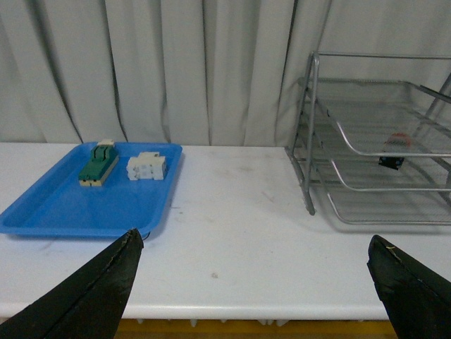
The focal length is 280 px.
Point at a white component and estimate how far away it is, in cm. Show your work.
Position in the image: (146, 167)
Edges: (127, 166), (165, 166)
Apparent size = 165 - 127 = 38 px
Real size: about 8.2 cm
Depth = focal length * real size / apparent size = 280 * 8.2 / 38 = 60.4 cm
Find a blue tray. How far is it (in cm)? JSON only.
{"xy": [84, 202], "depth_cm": 54.3}
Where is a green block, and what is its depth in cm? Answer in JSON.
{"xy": [97, 165], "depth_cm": 60.7}
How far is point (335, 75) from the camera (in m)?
0.642
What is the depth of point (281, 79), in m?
0.652
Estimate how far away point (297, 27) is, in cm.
59.2
